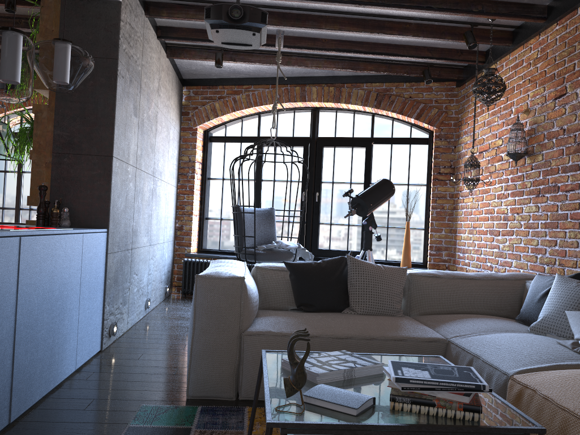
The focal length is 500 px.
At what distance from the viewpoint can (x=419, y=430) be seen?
1331mm

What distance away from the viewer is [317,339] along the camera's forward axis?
2.64 meters

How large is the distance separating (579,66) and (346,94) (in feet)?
9.15

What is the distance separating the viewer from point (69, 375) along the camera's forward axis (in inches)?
112

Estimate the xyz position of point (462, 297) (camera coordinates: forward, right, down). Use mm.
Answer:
(3386, 1163, 518)

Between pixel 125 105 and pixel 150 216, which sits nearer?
pixel 125 105

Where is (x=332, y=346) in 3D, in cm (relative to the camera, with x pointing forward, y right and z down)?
(264, 22, 66)

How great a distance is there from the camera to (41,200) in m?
3.26

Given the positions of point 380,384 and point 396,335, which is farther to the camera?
point 396,335

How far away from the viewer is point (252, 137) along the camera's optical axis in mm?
6469

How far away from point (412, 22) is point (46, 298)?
3.58 m

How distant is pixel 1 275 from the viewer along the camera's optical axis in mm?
2022

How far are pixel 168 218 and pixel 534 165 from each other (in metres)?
3.84

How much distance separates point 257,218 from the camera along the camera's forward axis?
15.7 feet

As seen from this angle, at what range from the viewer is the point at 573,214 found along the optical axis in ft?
11.5

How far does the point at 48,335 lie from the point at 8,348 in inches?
16.4

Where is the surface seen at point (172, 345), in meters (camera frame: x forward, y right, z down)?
(3.71, -0.87, 0.92)

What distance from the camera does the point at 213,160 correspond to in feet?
144

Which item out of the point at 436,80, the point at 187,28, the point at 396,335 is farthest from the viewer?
the point at 436,80

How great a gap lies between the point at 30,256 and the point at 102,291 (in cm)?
119

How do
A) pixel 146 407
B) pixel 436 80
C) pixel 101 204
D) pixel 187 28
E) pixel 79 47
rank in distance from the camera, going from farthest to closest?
pixel 436 80 → pixel 187 28 → pixel 101 204 → pixel 79 47 → pixel 146 407

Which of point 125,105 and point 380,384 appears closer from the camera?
point 380,384

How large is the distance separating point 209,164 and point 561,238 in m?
4.35
